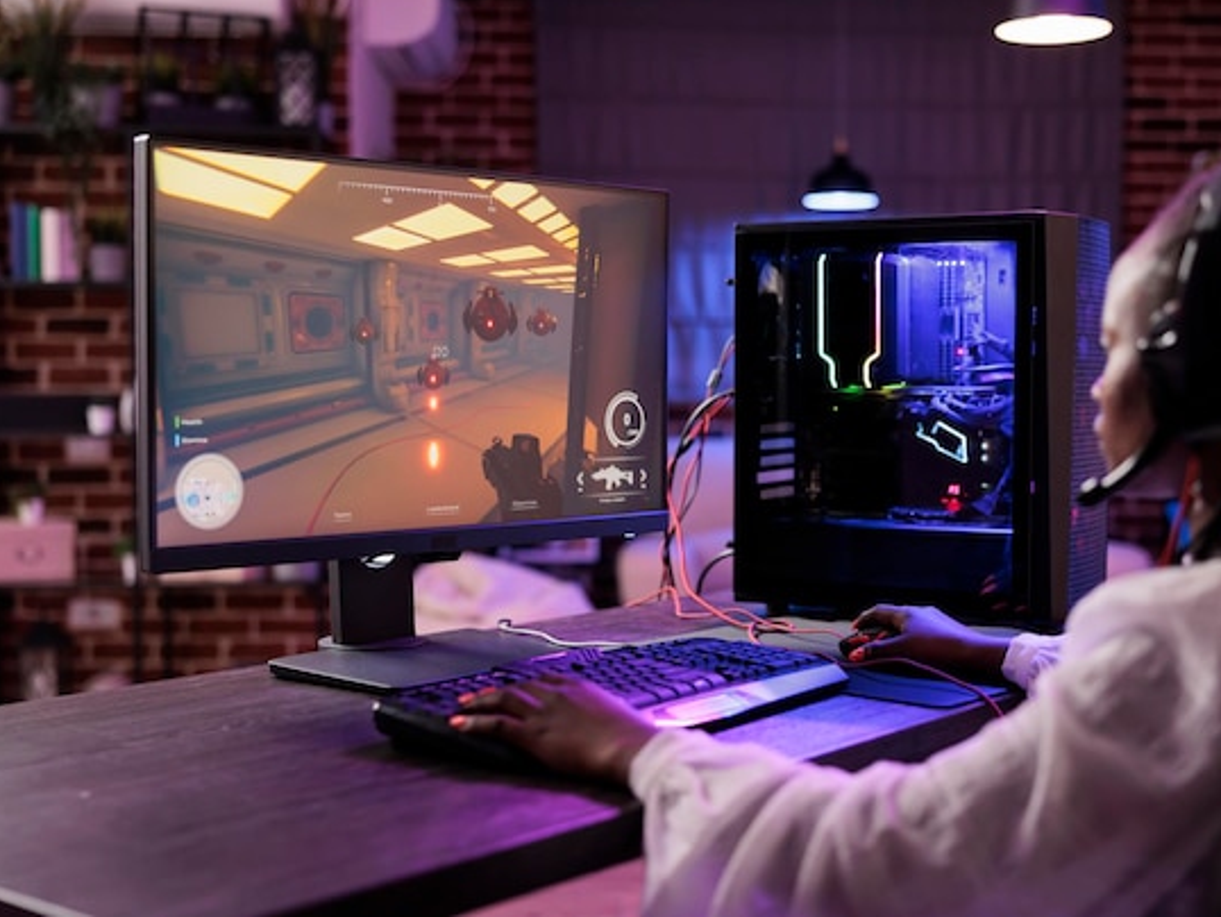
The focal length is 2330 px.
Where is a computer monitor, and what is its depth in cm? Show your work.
Position in the image: (389, 373)
Edge pixels: (139, 373), (666, 377)
Apparent size = √((666 − 139)² + (377 − 373)²) = 527 px
Physical size ≈ 49.2 cm
Depth = focal length × physical size / apparent size = 2330 × 49.2 / 527 = 217.5 cm
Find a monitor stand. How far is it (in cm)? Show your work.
Position in the image: (391, 634)
Edge pixels: (268, 661), (548, 648)
Apparent size = √((548 − 268)² + (661 − 648)²) = 280 px
Physical size ≈ 26.6 cm
Depth = focal length × physical size / apparent size = 2330 × 26.6 / 280 = 221.3 cm
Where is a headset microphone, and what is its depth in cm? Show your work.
Position in the image: (1122, 470)
Edge pixels: (1079, 502), (1172, 434)
Apparent size = √((1172 − 1079)² + (502 − 434)²) = 115 px
Physical size ≈ 8.6 cm
Depth = focal length × physical size / apparent size = 2330 × 8.6 / 115 = 174.2 cm
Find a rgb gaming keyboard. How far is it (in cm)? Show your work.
Position in the image: (632, 679)
Edge pixels: (373, 716), (836, 666)
Apparent size = √((836 − 373)² + (716 − 666)²) = 466 px
Physical size ≈ 40.0 cm
Depth = focal length × physical size / apparent size = 2330 × 40.0 / 466 = 200.0 cm
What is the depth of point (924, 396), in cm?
252.6
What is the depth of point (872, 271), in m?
2.558
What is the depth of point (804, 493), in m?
2.553
